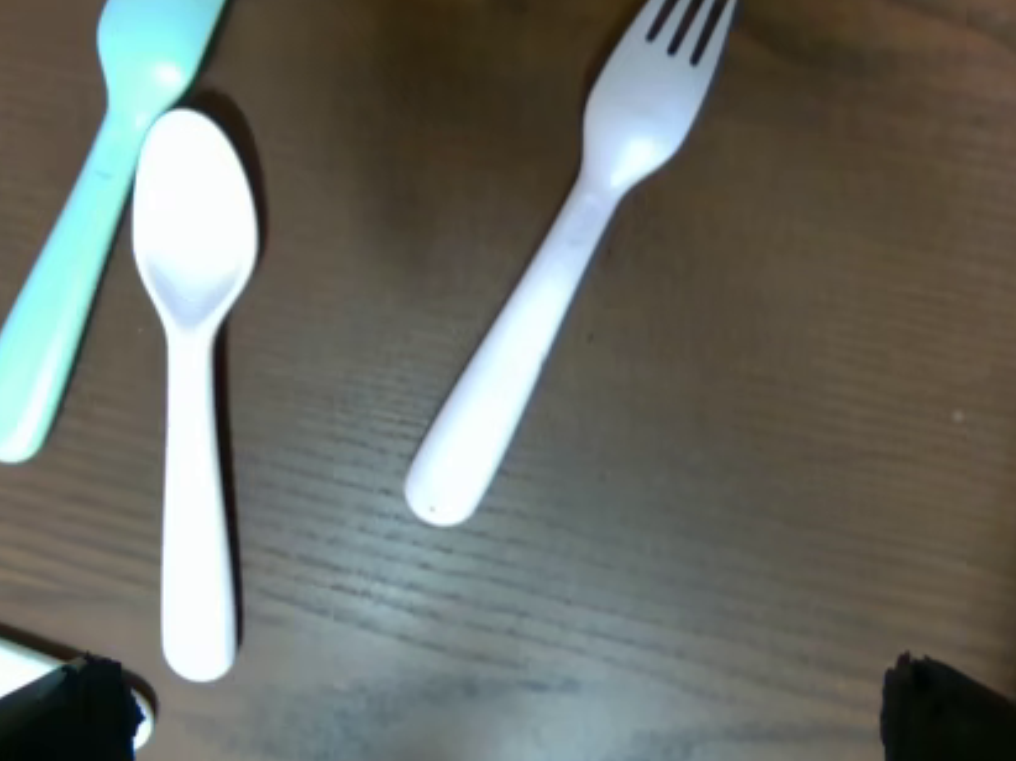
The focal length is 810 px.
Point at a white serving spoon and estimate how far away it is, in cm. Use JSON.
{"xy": [198, 240], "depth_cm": 20.7}
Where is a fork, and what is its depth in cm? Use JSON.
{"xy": [648, 95], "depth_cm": 19.5}
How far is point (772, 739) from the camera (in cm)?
24.6
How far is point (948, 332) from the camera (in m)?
0.218
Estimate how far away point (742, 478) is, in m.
0.228
